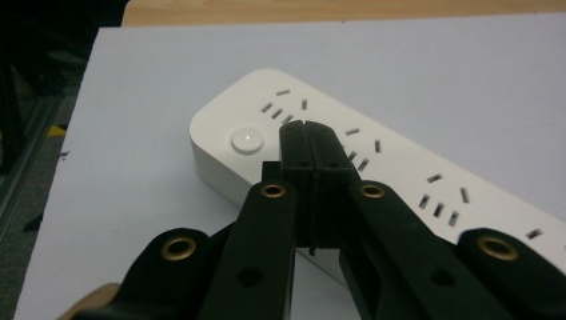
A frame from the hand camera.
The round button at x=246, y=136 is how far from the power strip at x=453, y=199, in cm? 9.2 centimeters
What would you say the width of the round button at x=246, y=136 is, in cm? 1.4 centimeters
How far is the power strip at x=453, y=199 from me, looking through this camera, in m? 0.120 meters
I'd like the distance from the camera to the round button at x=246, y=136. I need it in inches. 5.1 inches
